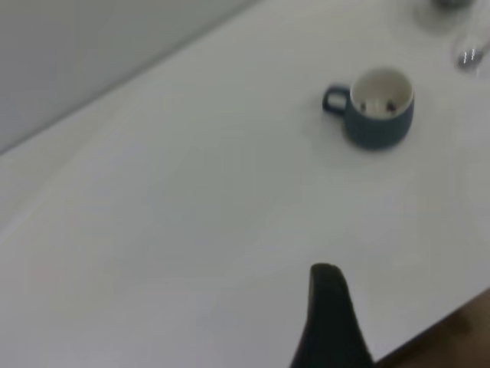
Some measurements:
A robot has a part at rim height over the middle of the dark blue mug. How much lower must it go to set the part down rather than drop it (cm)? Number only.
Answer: 7.2
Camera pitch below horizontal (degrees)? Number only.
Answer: 65
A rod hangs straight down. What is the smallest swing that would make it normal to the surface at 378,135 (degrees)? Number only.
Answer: 87
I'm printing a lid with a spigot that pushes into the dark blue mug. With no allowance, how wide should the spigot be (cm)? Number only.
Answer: 7.8
